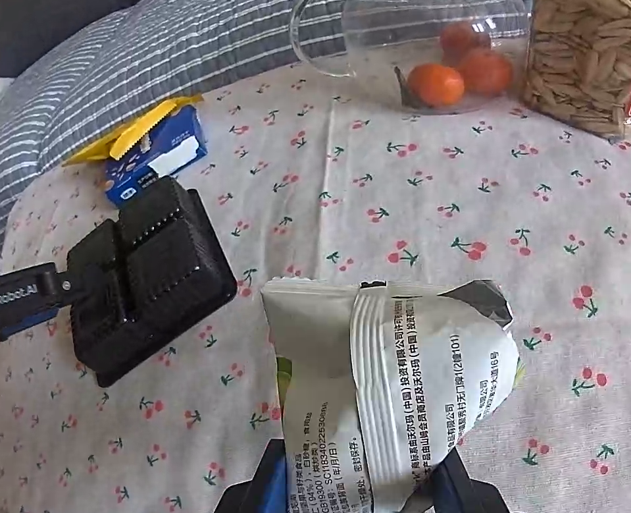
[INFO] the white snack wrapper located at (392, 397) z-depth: 9.6 cm
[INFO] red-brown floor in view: no
